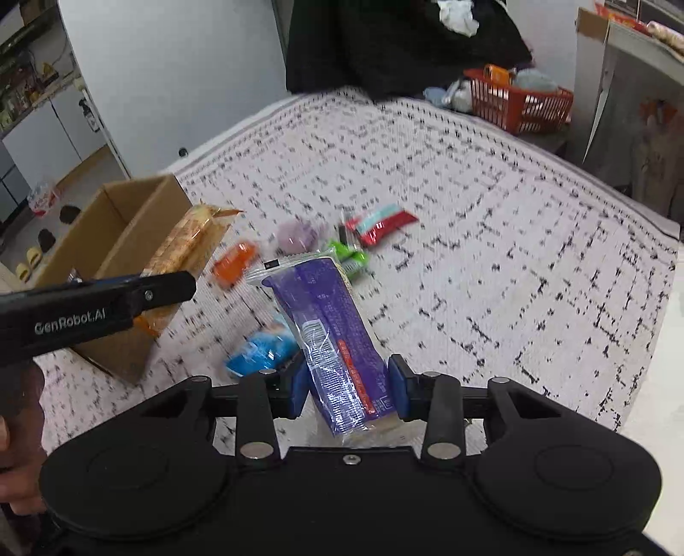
Does the biscuit pack at [180, 252] sit beyond the 9 cm mark from the camera?
1. No
2. Yes
Answer:
2.
From where the camera sits, does the purple snack pack at [329, 329] lie nearer than the point at [306, 181]?
1. Yes
2. No
Answer:
1.
Quick one: how much further out is the point at [248, 104] than the point at [194, 96]?
1. 22 cm
2. 12 cm
Answer:
1.
